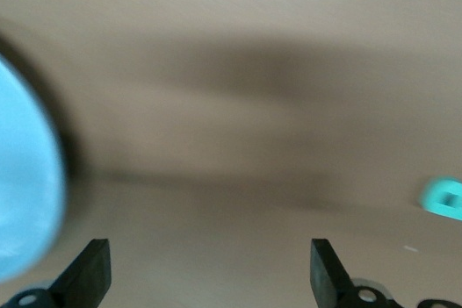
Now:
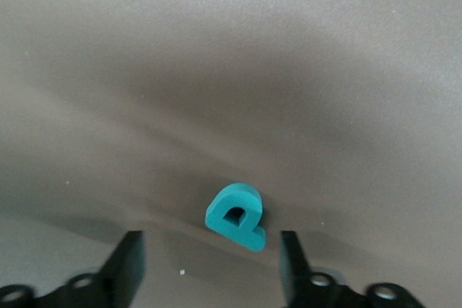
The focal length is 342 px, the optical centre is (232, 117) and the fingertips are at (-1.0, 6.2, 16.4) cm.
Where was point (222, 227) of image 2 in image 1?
[441, 209]
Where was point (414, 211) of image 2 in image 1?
out of view
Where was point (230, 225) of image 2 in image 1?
[447, 207]
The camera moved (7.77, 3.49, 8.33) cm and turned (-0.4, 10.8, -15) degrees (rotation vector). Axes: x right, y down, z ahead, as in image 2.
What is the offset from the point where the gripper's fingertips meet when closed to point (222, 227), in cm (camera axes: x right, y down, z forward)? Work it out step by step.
Match in image 1: (441, 209)
Lens distortion: small
With the camera's turn undone = (441, 209) rotated by (0.4, -10.8, 15) degrees = (334, 238)
Shift in x = 334 − 222 = 112 px
Pixels from centre = 334 − 232 = 102 px
Depth = (focal length × move right − pixels from centre × move ahead) ÷ shift = (342 × 7.77 − 102 × 8.33) ÷ 112 = (2657.34 − 849.66) ÷ 112 = 1807.68 ÷ 112 = 16.1 cm
Right of the camera = (x − centre x) × depth ÷ focal length = (222 − 232) × 16.1 ÷ 342 = -0.5 cm
Down from the camera = (y − centre y) × depth ÷ focal length = (227 − 117) × 16.1 ÷ 342 = 5.2 cm
From the fingertips = (right, down, depth) − fingertips = (-0.5, 5.2, 16.1) − (-1.0, 6.2, 16.4) = (0.5, -1.0, -0.3) cm
If I closed now, would that point be between the fingertips? yes
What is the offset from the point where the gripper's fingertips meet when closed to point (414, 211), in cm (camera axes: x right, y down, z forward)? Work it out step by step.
Match in image 1: out of view, so can't triangulate
Estimated depth ≈ 16.3 cm
Right of the camera = (x − centre x) × depth ÷ focal length = (414 − 232) × 16.3 ÷ 342 = 8.7 cm
Down from the camera = (y − centre y) × depth ÷ focal length = (211 − 117) × 16.3 ÷ 342 = 4.5 cm
From the fingertips = (right, down, depth) − fingertips = (8.7, 4.5, 16.3) − (-1.0, 6.2, 16.4) = (9.7, -1.7, -0.1) cm
If I closed now, would that point be between the fingertips? no
